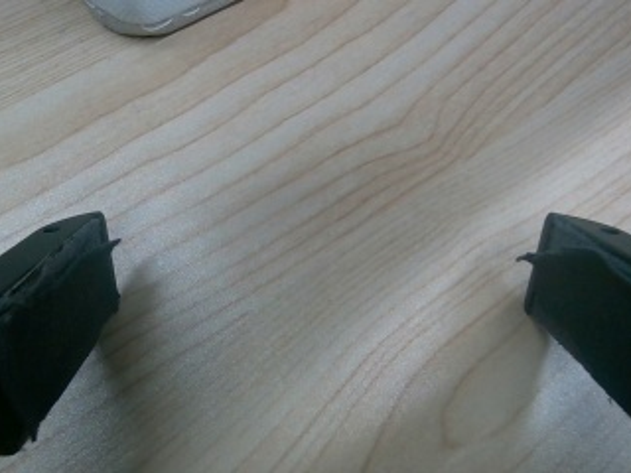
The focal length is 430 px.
[INFO] depth to point <2, 286>: 0.059 meters
[INFO] point <62, 278> distance from point <54, 367>: 0.015 meters
[INFO] point <608, 140> distance from viewpoint: 0.130 meters
[INFO] more distant of point <306, 278> / point <54, 367>: Point <306, 278>
[INFO] point <580, 200> to point <417, 207> dist: 0.046 meters
[INFO] closer: point <417, 207> or point <62, 278>: Point <62, 278>
[INFO] point <580, 200> distance to camera: 0.122 meters
[INFO] true distance point <306, 278> to point <608, 140>: 0.098 meters
